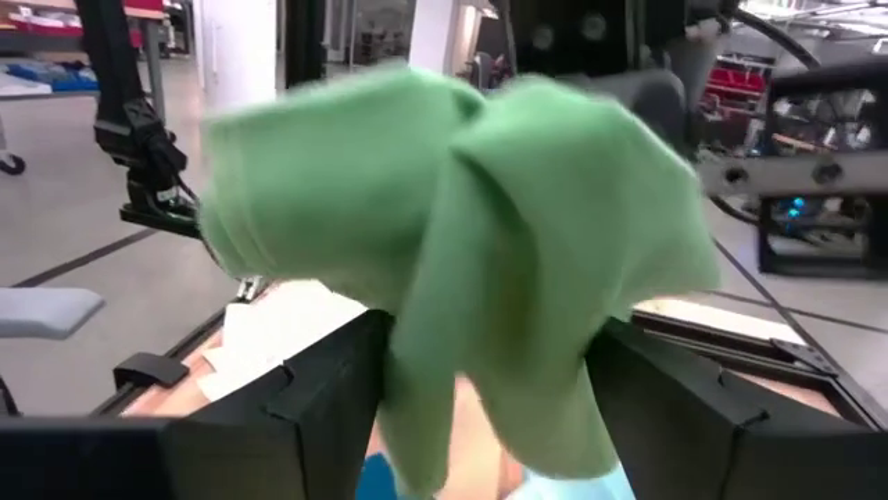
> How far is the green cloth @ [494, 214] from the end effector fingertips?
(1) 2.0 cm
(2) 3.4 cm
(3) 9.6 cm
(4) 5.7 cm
2
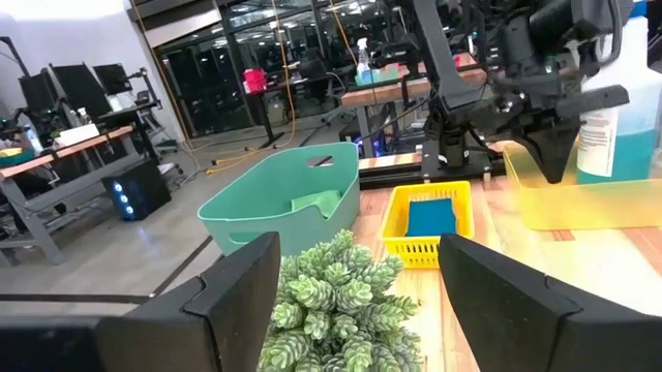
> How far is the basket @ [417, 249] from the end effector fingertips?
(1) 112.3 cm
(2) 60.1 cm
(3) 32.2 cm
3
